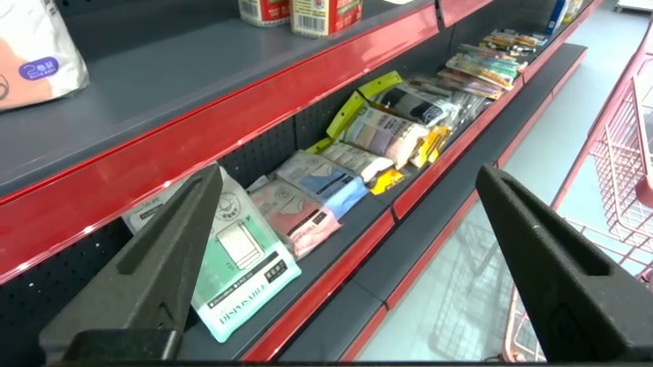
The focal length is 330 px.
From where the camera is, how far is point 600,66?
7.514 ft

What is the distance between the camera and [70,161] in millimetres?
201

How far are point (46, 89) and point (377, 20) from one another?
0.305 m

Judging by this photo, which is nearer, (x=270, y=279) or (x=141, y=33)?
(x=141, y=33)

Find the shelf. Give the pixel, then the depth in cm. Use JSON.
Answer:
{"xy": [305, 66], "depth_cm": 30.2}

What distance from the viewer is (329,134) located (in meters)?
0.895

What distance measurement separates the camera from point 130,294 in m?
0.077

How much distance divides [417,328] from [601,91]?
6.733 ft

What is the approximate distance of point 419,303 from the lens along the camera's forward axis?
1106 mm

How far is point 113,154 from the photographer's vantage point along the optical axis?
8.37 inches

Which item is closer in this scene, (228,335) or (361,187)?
(228,335)

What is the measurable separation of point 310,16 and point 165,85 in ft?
0.485

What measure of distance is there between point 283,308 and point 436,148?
0.530m

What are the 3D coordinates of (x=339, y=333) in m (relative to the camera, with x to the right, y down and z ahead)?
(0.039, 0.396, 0.924)

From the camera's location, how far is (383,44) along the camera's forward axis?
14.77 inches

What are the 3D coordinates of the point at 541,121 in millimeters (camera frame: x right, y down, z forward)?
(1202, -382, 1852)

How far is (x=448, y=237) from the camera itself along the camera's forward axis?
1190mm

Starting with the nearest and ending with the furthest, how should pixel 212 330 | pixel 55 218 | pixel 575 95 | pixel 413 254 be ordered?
pixel 55 218 → pixel 212 330 → pixel 413 254 → pixel 575 95
